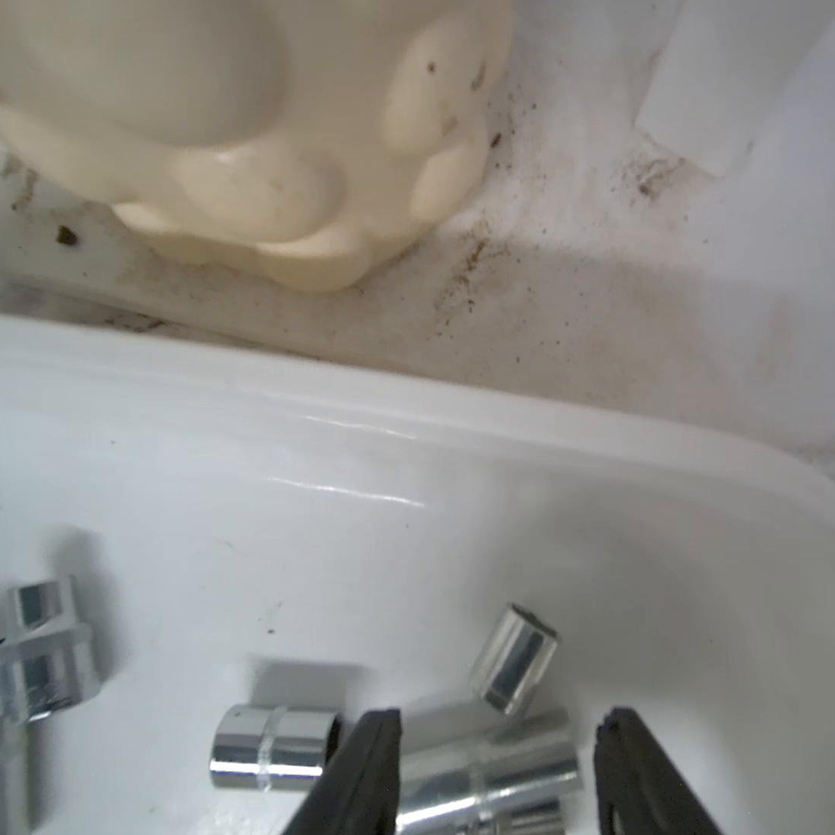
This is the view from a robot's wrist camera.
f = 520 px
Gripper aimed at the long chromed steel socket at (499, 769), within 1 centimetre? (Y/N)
N
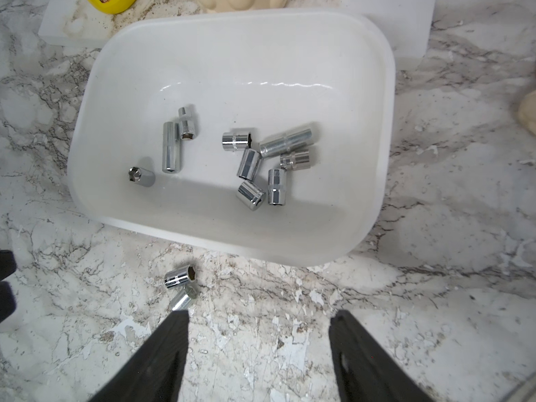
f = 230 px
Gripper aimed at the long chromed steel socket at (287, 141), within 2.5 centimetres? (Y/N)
N
